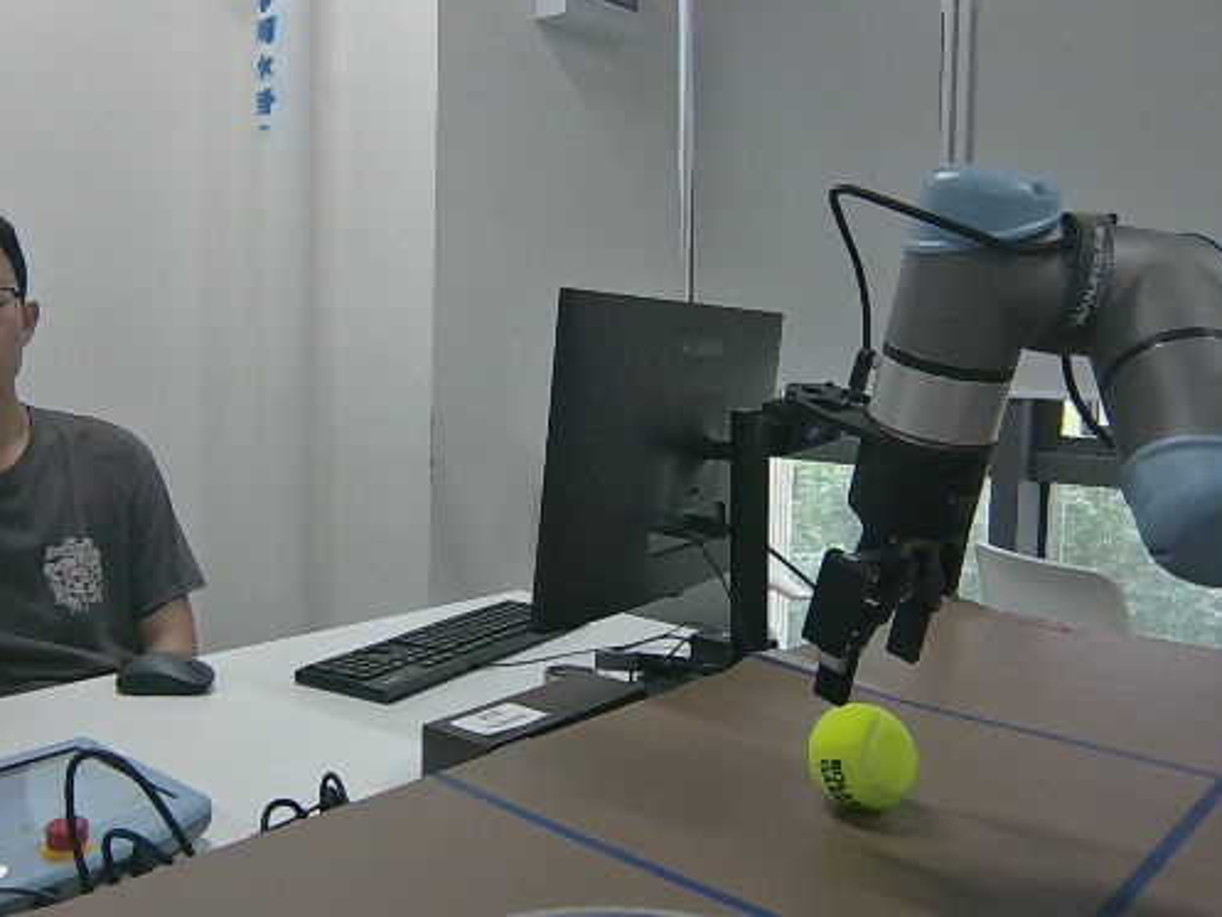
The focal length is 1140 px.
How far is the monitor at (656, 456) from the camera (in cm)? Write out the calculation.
Physical span ~ 31.1 cm
Edges: (643, 603), (671, 302)
Span in pixels = sqrt((671 - 643)**2 + (603 - 302)**2) = 302 px
Depth = focal length * physical span / span in pixels = 1140 * 31.1 / 302 = 117.4 cm
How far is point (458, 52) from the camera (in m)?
2.41
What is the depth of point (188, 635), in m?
1.58
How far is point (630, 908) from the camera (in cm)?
60.9
